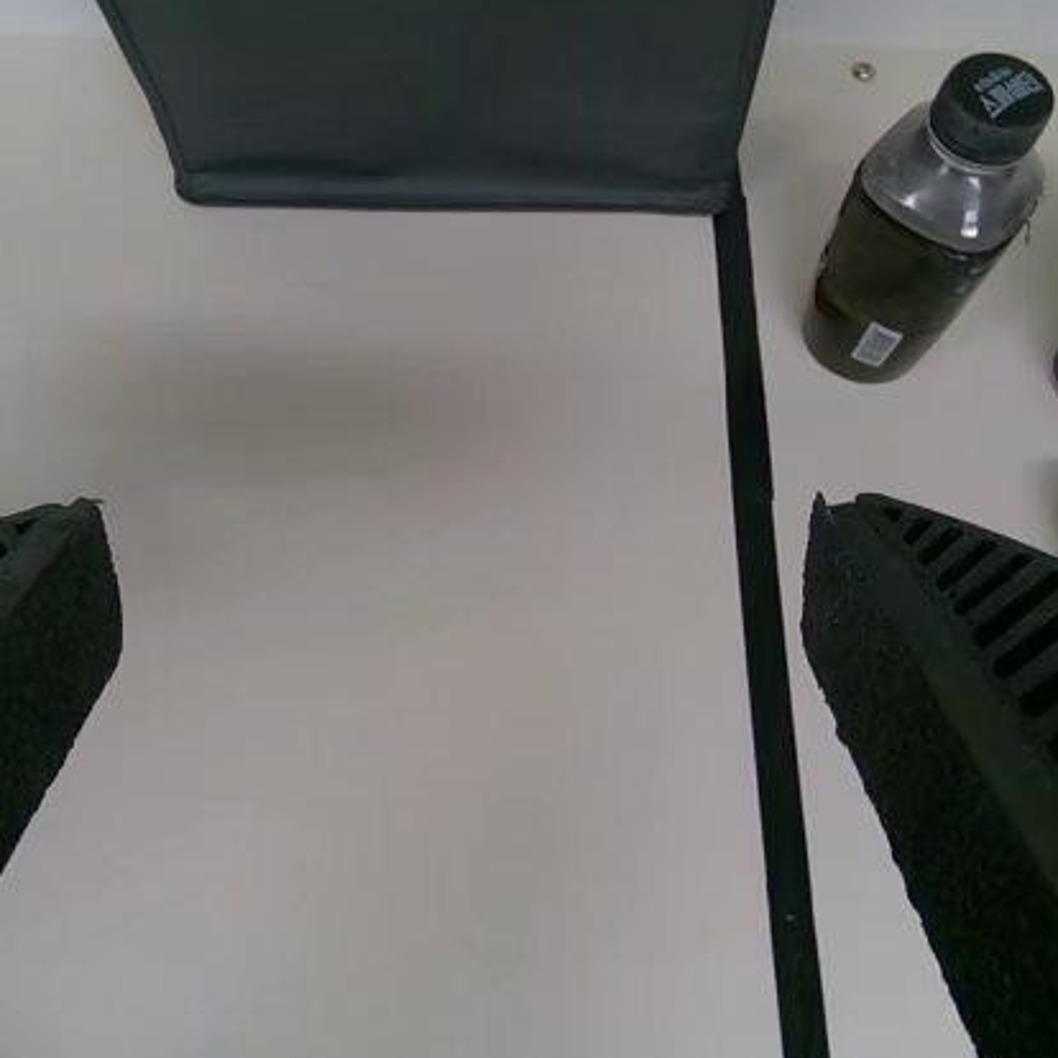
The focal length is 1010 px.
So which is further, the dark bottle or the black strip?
the black strip
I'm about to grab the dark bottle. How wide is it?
6.9 cm
